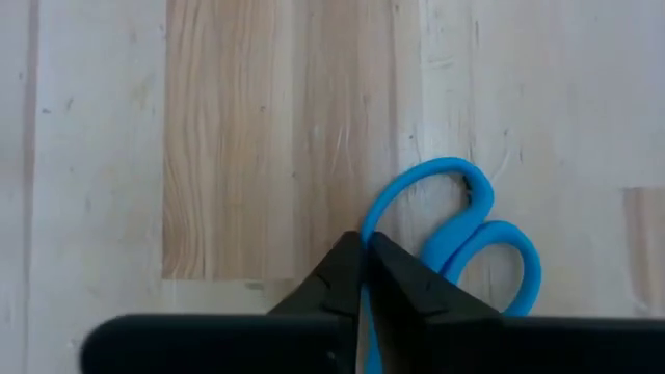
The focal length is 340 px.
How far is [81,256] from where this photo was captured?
0.330ft

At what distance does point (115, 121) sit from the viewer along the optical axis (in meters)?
0.10

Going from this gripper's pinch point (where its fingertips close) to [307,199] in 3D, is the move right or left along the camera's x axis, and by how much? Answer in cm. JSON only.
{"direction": "left", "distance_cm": 1.8}

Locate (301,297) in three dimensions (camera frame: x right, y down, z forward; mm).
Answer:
(-6, 21, 64)

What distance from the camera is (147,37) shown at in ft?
0.33

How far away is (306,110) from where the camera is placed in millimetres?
100

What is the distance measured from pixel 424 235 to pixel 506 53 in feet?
0.20

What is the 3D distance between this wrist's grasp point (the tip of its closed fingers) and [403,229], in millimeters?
15

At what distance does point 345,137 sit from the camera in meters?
0.10

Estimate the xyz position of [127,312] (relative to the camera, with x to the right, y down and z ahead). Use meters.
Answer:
(-0.062, 0.037, 0.100)

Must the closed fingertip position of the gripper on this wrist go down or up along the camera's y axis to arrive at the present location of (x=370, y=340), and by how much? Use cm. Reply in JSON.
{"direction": "down", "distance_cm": 2.6}

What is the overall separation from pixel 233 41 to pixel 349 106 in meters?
0.04

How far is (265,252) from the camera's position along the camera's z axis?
0.327ft

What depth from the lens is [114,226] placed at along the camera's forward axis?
0.10 m

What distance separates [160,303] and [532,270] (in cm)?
10.9

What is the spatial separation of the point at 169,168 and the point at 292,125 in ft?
0.13

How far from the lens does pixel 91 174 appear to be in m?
0.10

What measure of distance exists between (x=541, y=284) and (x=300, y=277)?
7.1cm

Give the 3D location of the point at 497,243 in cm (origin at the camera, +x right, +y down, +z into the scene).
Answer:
(4.9, 1.7, 10.1)

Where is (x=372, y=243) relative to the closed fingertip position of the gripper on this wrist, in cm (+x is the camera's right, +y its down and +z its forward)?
(0.1, -0.3, -1.4)

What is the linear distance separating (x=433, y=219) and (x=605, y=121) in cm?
5.9

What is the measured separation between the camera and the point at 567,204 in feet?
0.32
